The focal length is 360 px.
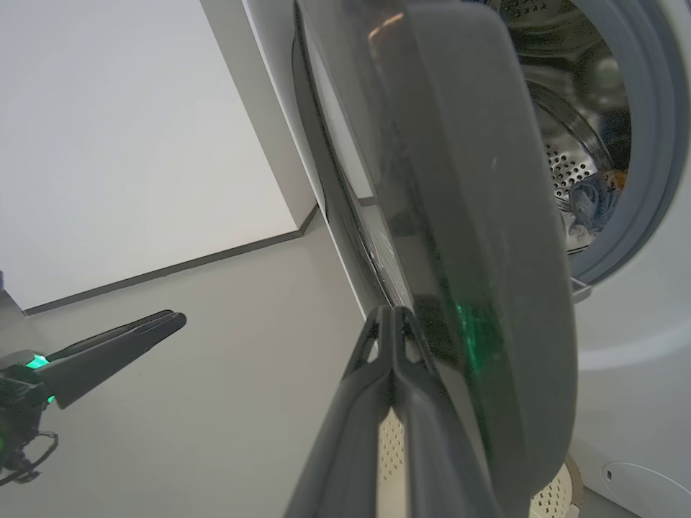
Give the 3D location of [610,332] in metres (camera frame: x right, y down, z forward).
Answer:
(0.234, 0.065, 0.285)

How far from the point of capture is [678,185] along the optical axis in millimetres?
203

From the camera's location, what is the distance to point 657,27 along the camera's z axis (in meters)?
0.174

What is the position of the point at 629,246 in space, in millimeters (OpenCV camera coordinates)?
(218, -10, 246)

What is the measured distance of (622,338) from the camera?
0.275 meters

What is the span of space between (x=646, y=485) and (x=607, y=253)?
0.272 m

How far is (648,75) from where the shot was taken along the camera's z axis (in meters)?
0.187

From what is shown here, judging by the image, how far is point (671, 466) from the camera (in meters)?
0.289

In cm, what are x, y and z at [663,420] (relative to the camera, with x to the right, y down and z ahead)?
(28.0, 14.3, 27.3)

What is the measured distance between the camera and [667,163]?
0.202m

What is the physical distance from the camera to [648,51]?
18.2cm

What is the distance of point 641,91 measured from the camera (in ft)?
0.632

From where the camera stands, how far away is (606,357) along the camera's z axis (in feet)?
0.952

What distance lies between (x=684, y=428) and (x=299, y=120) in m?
0.503

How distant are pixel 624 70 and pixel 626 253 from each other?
0.443 ft
